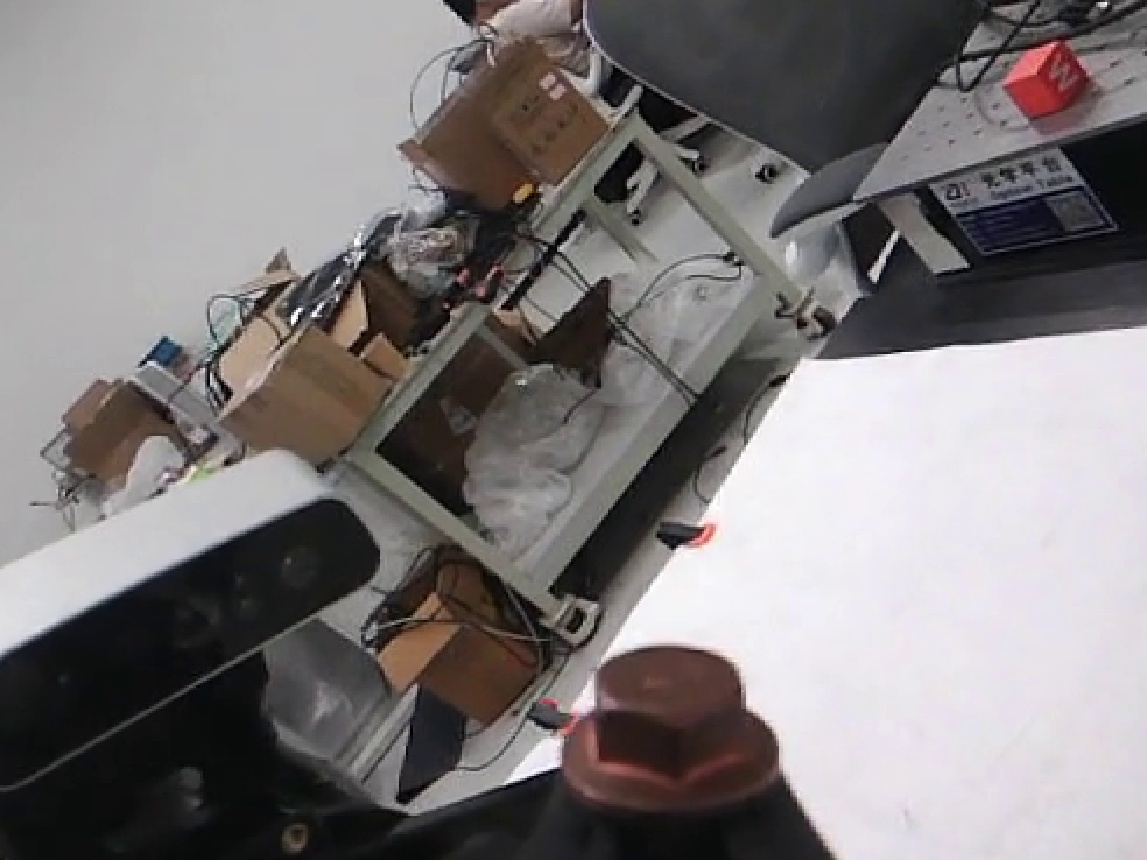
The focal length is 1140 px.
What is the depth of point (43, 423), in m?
3.022
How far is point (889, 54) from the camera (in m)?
1.259
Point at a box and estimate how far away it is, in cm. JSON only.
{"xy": [469, 665], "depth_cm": 245.0}
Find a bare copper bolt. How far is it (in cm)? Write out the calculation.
Location: (670, 739)
Edges: (576, 729), (768, 729)
Span in the image = 768 - 576 = 192 px
Physical span ≈ 1.8 cm
Distance = focal length * physical span / span in the image = 1140 * 1.8 / 192 = 10.7 cm
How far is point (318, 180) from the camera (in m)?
3.199
